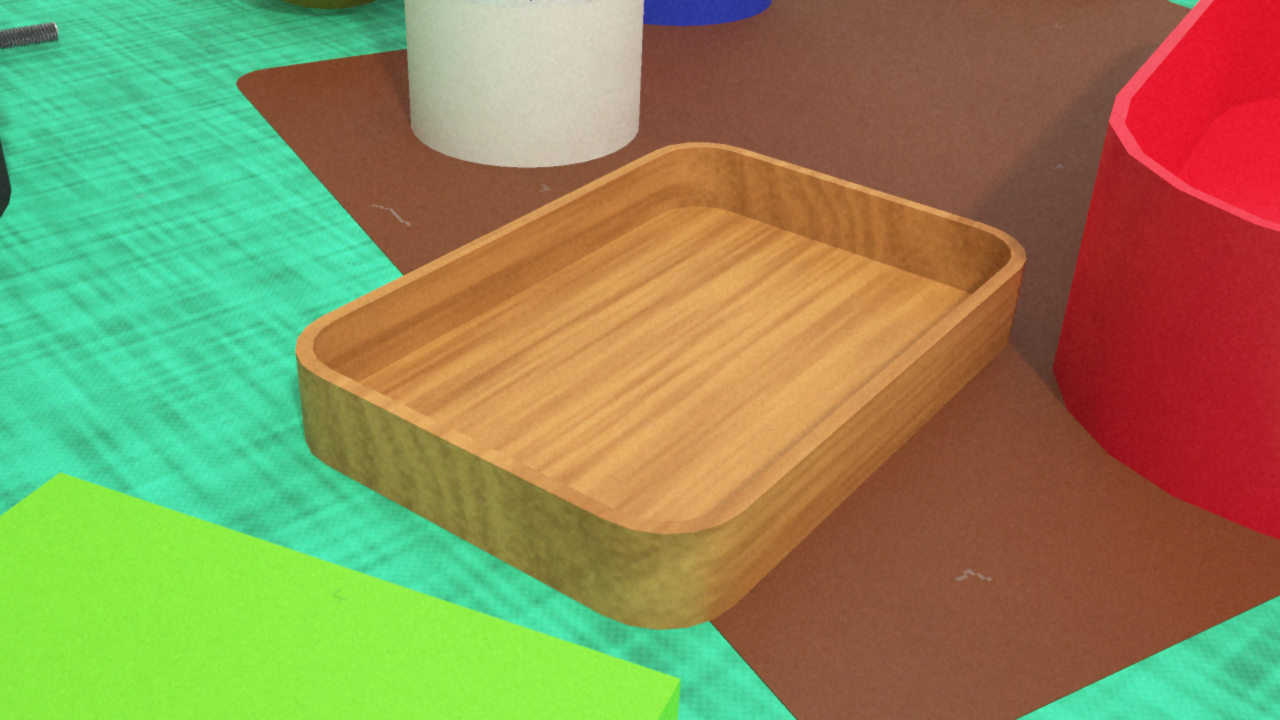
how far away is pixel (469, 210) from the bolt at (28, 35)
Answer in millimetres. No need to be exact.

Looks like 163 mm.

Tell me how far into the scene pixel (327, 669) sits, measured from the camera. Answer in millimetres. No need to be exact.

Approximately 129 mm.

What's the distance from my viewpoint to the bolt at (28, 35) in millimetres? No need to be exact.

About 388 mm from the camera.

